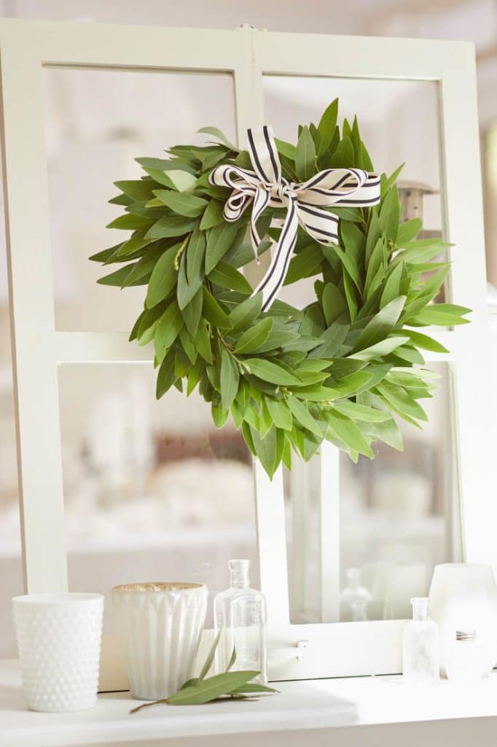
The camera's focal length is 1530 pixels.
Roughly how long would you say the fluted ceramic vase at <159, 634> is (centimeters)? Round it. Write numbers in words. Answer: ten centimetres
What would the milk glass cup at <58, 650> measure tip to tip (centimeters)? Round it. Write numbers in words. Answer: ten centimetres
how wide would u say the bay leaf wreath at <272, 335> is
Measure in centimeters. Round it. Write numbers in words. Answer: thirty-four centimetres
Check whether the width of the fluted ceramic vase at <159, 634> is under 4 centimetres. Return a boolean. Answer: false
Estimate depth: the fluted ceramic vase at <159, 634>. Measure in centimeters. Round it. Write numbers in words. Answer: one hundred thirty-three centimetres
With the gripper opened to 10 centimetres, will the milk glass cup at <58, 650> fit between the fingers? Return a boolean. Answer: true
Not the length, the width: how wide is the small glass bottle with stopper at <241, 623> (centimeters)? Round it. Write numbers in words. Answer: five centimetres
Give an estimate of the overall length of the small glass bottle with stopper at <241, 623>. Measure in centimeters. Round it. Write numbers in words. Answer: eleven centimetres
